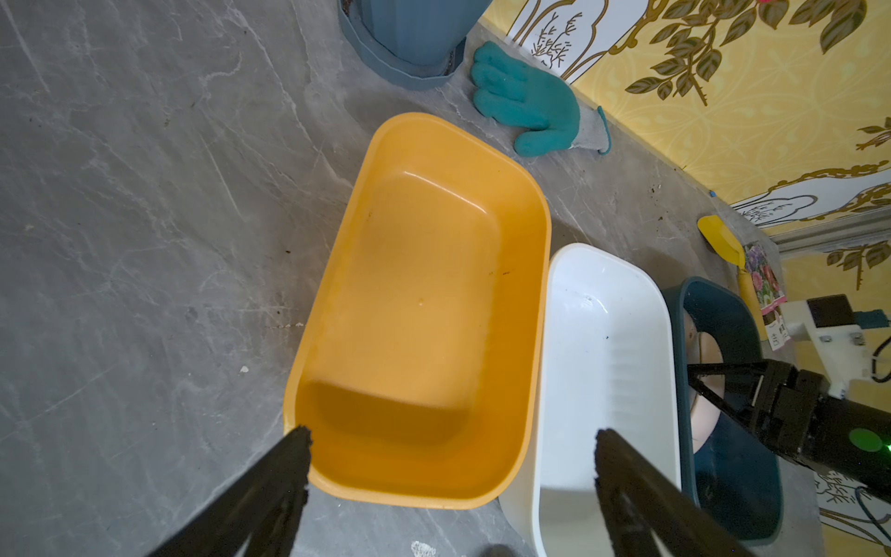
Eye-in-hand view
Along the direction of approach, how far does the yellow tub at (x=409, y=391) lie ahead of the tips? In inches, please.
4.8 inches
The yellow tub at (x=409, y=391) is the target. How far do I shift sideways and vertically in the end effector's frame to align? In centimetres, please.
left by 3.1 centimetres, down by 10.7 centimetres
